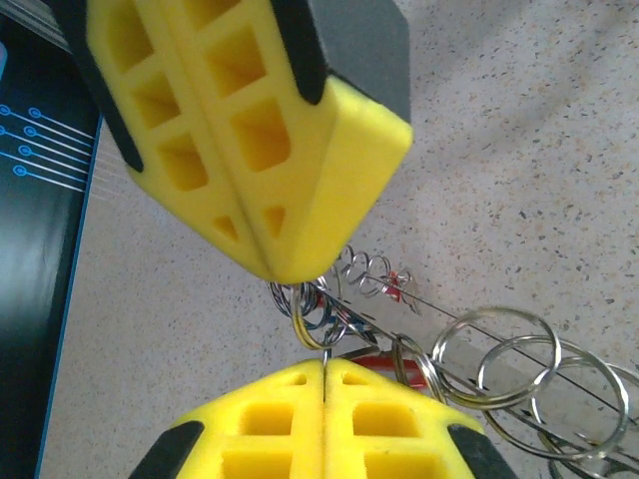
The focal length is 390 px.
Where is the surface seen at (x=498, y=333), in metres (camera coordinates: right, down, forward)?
(0.105, 0.056, 0.226)

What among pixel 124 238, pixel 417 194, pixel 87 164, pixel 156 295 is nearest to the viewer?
pixel 417 194

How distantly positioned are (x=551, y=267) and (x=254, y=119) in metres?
0.21

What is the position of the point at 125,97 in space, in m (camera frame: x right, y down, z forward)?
(-0.037, -0.027, 0.073)

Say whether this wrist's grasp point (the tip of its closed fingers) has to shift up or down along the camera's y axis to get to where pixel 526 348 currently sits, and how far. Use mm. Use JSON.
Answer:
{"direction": "down", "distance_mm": 28}

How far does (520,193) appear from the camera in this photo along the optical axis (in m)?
0.24

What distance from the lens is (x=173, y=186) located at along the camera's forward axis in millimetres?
76

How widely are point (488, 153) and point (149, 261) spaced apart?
391 millimetres

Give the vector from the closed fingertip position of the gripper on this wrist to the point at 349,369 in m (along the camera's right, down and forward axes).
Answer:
(0.005, -0.006, -0.009)

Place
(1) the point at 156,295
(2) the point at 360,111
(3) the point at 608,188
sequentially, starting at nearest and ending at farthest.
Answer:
(2) the point at 360,111 → (3) the point at 608,188 → (1) the point at 156,295

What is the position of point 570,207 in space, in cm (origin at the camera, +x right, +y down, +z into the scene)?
(14.3, -1.8, 21.9)

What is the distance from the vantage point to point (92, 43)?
0.07 meters

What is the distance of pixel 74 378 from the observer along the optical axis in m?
0.50

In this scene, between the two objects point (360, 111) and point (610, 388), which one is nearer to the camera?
point (360, 111)

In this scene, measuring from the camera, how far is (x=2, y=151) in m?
0.59

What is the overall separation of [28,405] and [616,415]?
2.185ft

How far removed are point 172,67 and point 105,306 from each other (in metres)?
0.52

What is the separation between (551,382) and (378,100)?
0.20 m

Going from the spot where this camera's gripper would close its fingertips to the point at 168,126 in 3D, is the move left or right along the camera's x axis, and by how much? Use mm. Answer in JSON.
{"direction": "left", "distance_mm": 29}

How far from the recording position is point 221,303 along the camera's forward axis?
1.221 feet

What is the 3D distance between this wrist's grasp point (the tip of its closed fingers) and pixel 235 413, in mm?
30

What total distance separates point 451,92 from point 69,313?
1.908ft

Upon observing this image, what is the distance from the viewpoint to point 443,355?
238 mm

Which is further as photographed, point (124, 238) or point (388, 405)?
point (124, 238)

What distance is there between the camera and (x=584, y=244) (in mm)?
211

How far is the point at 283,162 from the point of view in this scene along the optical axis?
0.06 meters

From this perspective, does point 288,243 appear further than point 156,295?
No
